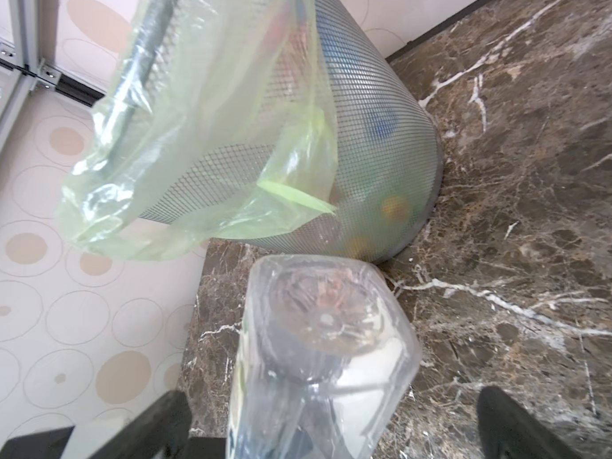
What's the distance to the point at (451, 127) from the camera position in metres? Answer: 0.328 m
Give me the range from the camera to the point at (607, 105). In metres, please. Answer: 0.220 m
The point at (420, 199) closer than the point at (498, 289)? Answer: no
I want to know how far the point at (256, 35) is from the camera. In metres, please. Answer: 0.154 m
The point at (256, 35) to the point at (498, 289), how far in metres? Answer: 0.257 m
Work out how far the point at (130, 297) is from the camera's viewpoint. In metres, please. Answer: 0.734 m
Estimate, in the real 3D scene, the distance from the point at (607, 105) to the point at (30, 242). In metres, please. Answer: 0.899 m
